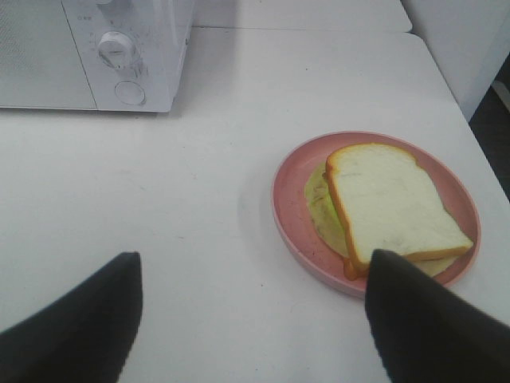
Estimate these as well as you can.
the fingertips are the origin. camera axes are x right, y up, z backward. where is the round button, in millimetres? (-154, 132, -370)
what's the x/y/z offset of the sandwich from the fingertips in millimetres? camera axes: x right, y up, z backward (134, 5, -261)
